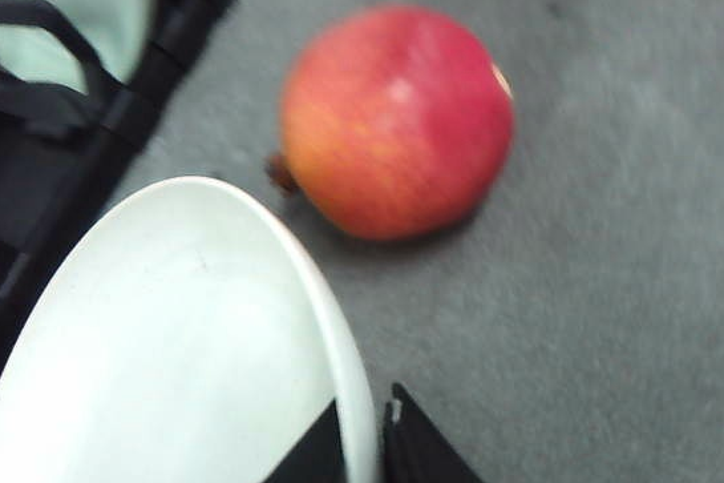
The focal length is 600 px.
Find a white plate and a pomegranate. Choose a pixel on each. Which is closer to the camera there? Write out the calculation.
White plate: at (182, 395), depth ~ 19.9 cm
Pomegranate: at (397, 121), depth ~ 17.7 cm
Compare the depths: 17.7 < 19.9
Closer to the camera: pomegranate
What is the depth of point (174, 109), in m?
0.32
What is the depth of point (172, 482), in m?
0.19
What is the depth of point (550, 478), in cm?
18.3
